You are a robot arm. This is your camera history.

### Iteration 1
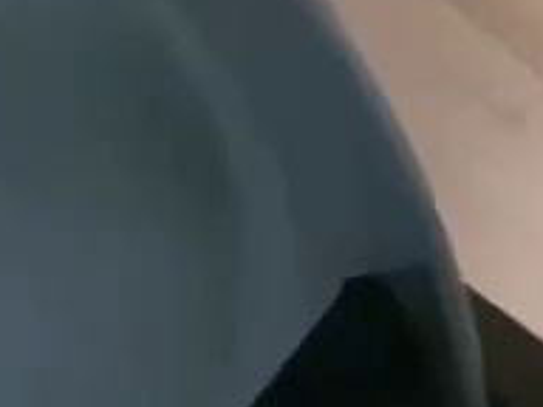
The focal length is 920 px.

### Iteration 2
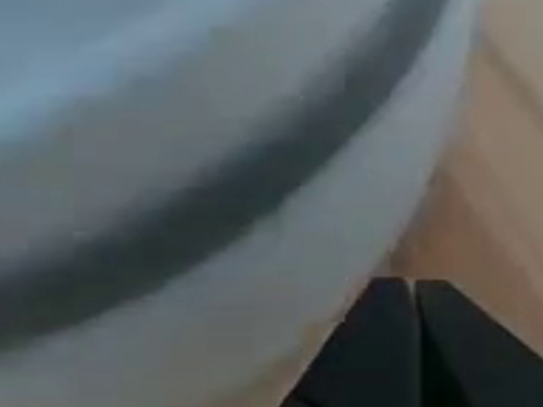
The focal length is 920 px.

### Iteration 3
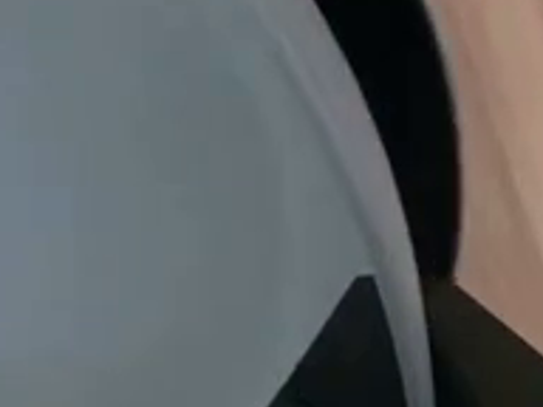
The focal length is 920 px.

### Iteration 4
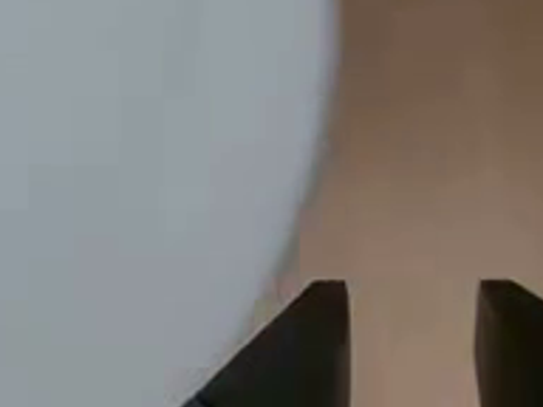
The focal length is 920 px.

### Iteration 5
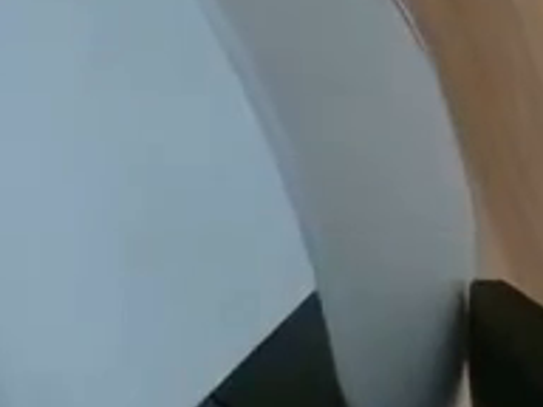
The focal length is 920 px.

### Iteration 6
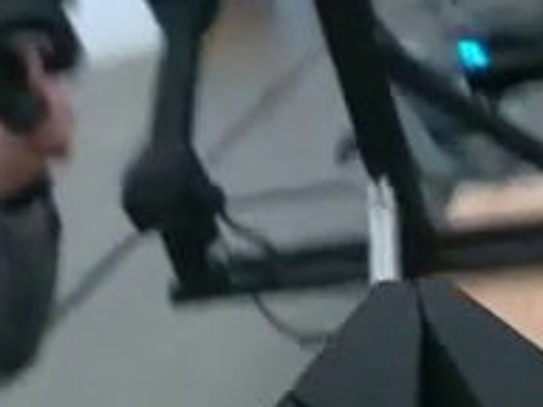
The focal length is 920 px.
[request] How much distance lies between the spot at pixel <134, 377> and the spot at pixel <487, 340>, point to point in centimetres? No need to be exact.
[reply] ~278 centimetres.
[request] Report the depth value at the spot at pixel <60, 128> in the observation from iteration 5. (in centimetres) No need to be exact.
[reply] ~16 centimetres.
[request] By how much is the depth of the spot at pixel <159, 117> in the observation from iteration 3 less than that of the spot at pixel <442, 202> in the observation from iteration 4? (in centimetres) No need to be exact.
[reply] 3 centimetres.
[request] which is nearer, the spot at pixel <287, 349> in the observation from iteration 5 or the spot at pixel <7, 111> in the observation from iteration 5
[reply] The spot at pixel <287, 349> in the observation from iteration 5.
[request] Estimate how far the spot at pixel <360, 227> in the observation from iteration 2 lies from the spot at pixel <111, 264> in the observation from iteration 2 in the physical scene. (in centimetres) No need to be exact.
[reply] ~4 centimetres.
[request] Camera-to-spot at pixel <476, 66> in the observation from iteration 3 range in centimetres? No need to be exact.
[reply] ~24 centimetres.
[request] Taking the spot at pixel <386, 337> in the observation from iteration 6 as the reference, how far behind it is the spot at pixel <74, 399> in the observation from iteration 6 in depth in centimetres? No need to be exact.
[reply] ~270 centimetres.
